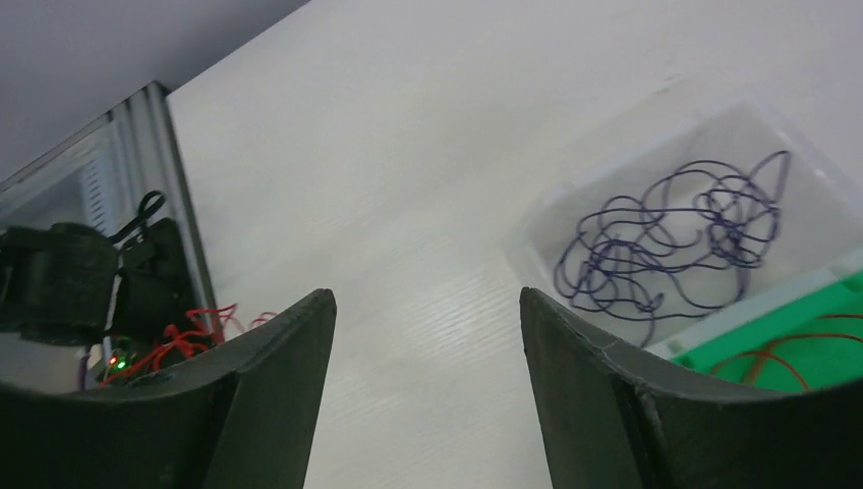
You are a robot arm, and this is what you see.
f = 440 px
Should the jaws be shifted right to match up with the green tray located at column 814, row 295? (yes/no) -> Yes.
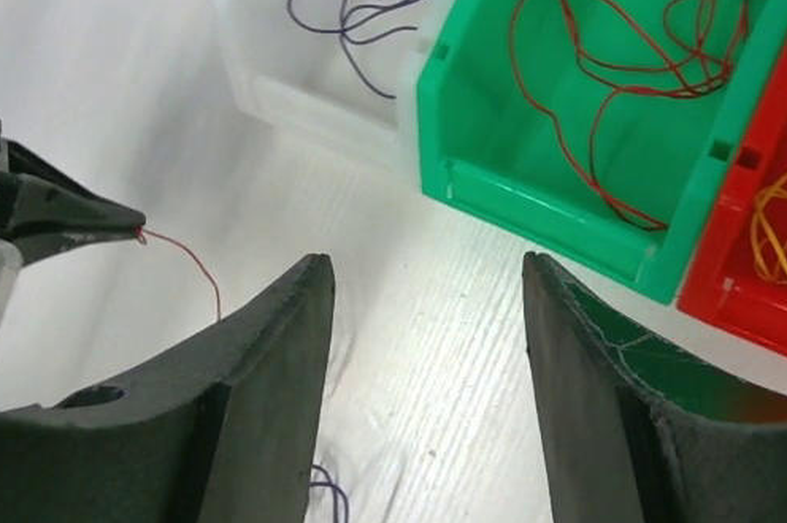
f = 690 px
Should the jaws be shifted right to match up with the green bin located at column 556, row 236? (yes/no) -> Yes.
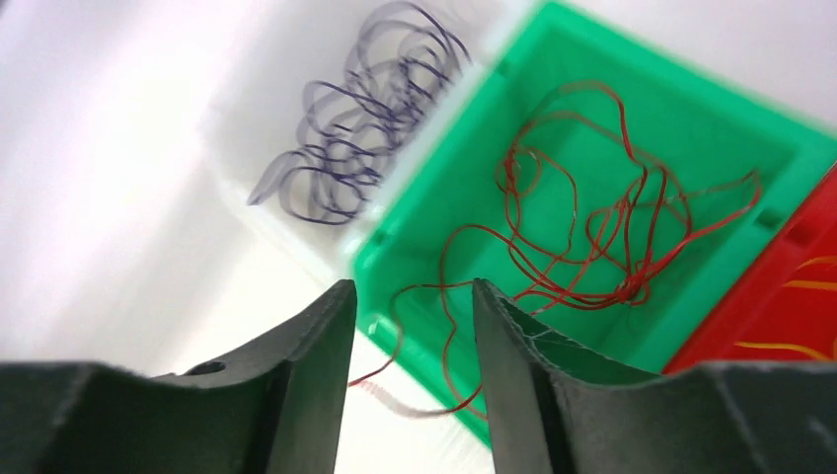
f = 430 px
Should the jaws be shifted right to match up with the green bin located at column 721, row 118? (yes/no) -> Yes.
